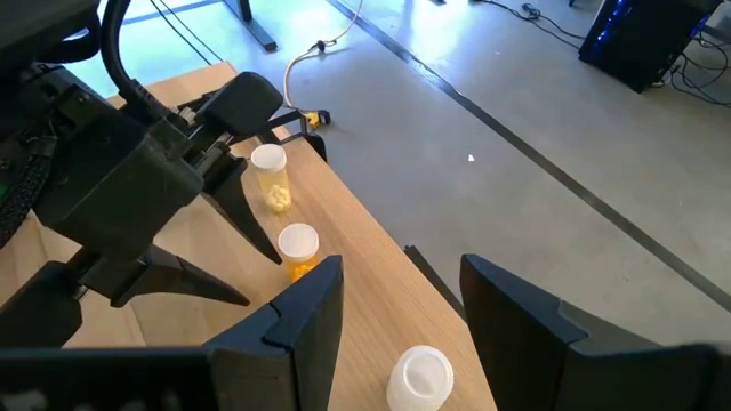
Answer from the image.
Taking the gripper as zero, is the capless yellow bottle at pixel (271, 177)'s sideways error toward the camera's left or right?
1) left
2) right
-> 1
After swapping the capless yellow bottle at pixel (271, 177) with the white bottle at pixel (422, 377), is the capless yellow bottle at pixel (271, 177) on the right or left side of the white bottle at pixel (422, 377), as seen by the camera?
1) left
2) right
-> 2
Using top-left origin pixel coordinates, which of the white bottle at pixel (422, 377) or the capless yellow bottle at pixel (271, 177) has the maximum vertical coordinate?
1) the white bottle
2) the capless yellow bottle
-> 1
